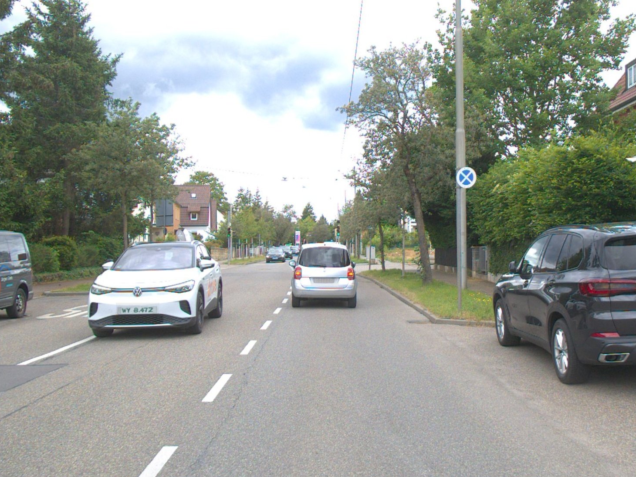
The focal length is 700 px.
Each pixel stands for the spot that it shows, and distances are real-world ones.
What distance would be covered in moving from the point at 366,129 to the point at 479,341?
13.8 metres

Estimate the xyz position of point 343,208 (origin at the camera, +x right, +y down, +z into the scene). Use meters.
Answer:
(2.50, -2.83, 69.96)

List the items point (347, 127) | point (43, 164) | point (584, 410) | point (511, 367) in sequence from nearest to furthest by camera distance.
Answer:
point (584, 410) < point (511, 367) < point (347, 127) < point (43, 164)

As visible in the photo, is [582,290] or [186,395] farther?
[186,395]

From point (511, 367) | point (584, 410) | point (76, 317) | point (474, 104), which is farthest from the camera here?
point (474, 104)

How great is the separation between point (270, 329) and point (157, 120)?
19.4 meters

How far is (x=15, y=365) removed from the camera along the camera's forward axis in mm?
10046

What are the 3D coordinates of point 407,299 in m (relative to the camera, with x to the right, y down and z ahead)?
(2.55, 1.66, 20.04)

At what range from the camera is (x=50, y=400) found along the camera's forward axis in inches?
294

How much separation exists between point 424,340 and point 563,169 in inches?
309

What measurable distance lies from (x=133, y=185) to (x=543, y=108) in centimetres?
1782

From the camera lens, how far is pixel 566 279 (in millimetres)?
8066

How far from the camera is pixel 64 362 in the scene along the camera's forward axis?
1015 cm

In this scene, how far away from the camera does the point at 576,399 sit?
281 inches

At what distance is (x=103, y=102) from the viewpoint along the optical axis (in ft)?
124

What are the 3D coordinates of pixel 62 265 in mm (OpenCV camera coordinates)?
(-11171, 1104, 31518)

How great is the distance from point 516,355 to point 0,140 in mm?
22020

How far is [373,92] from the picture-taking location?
21.3 m

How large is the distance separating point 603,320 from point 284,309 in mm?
11080

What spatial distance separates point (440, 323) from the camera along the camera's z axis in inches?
559

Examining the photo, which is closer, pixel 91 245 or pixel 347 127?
pixel 347 127

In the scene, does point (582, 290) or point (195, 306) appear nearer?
point (582, 290)

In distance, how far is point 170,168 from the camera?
112 ft
